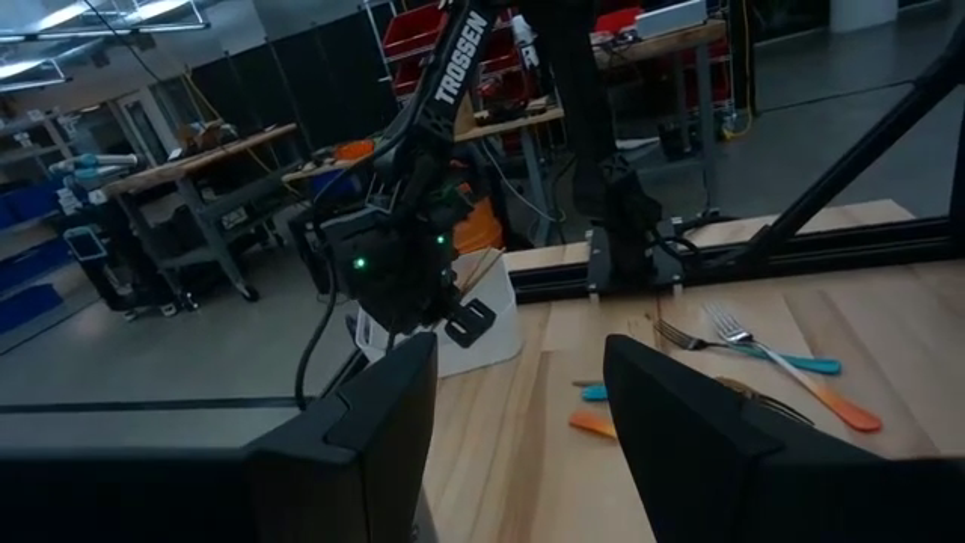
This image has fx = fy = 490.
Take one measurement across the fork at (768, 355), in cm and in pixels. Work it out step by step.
Physical span: about 20.4 cm
Edge pixels: (707, 313), (875, 431)
Span in pixels = sqrt((875 - 707)^2 + (431 - 313)^2) = 205 px
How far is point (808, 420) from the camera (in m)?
0.404
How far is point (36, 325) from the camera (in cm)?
415.1
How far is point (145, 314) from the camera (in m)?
3.694
